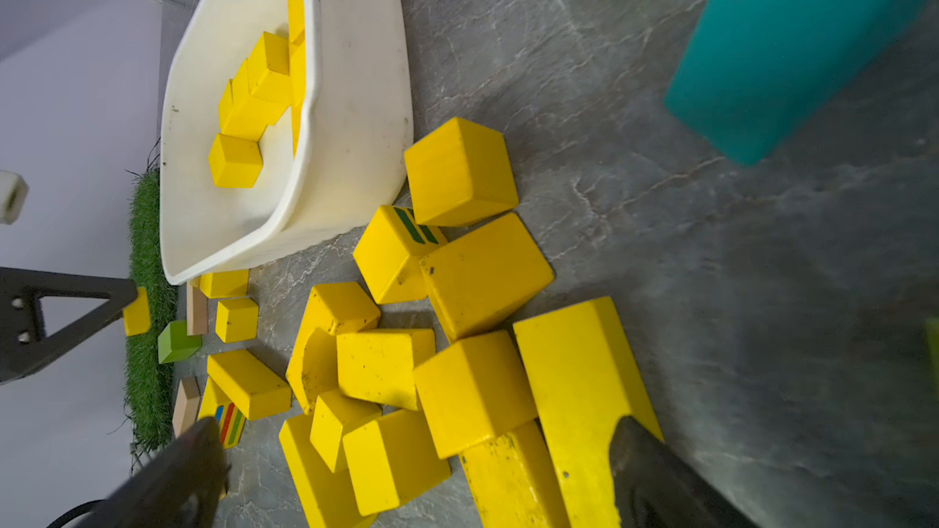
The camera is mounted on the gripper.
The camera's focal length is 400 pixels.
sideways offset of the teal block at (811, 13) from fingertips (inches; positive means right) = 3
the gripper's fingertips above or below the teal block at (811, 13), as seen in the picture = below
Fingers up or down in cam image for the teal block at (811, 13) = up
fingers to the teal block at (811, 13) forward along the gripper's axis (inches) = 1
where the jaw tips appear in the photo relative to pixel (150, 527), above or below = above
